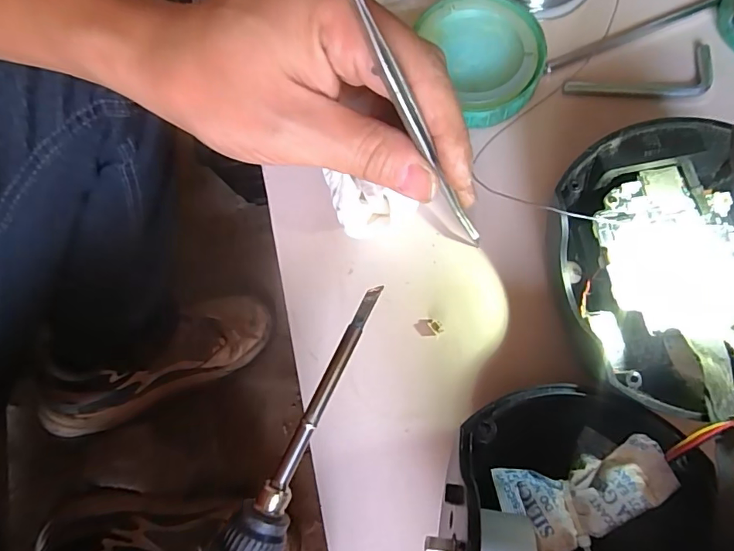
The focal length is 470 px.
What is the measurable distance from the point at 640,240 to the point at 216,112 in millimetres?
165

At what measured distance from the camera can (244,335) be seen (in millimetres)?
648

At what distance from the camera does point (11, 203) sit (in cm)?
31.7

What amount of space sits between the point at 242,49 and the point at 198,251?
597mm

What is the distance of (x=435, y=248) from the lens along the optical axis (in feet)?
0.700

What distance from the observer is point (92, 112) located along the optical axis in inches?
12.19

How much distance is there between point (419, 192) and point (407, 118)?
0.030 meters

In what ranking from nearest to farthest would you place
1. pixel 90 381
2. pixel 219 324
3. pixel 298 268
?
pixel 298 268, pixel 90 381, pixel 219 324

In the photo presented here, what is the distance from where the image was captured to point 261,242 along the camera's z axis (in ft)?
2.428

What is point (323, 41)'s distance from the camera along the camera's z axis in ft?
0.528

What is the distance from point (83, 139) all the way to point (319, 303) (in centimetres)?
21.1

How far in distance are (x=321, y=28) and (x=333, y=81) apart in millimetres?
19

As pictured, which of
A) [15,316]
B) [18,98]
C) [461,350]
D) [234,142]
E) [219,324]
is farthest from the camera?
[219,324]

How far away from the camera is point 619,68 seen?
0.226 meters

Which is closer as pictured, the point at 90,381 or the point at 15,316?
the point at 15,316

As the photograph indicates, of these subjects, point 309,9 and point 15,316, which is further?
point 15,316

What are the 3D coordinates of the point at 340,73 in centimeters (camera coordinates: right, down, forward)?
(-0.9, -7.3, 17.0)

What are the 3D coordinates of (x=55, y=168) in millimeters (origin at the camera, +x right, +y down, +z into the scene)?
(-195, -68, 318)

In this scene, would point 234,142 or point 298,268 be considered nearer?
point 234,142

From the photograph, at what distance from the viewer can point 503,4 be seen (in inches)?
8.74

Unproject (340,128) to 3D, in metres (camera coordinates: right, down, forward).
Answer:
(-0.009, -0.054, 0.174)

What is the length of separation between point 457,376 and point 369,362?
0.039 meters

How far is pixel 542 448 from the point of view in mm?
174
